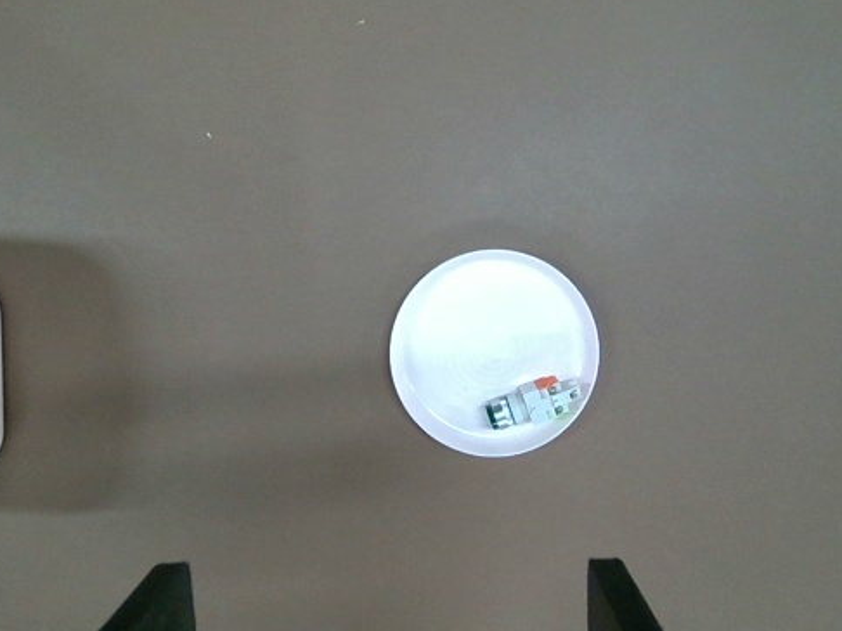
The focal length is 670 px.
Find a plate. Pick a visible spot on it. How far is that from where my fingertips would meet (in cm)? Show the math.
Where the fingertips would meet: pixel (391, 572), depth ~ 16.4 cm
Plate: pixel (494, 321), depth ~ 60.2 cm
Forward = object depth - fingertip depth = 60.2 - 16.4 = 43.8 cm
Right of the fingertips ~ 6.4 cm
Down from the fingertips ~ -6.6 cm
Total distance = sqrt(forward**2 + right**2 + down**2) = sqrt(43.8**2 + 6.4**2 + (-6.6)**2) = 44.8 cm
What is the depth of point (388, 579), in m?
0.63
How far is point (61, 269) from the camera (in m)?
0.61
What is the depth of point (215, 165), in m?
0.60
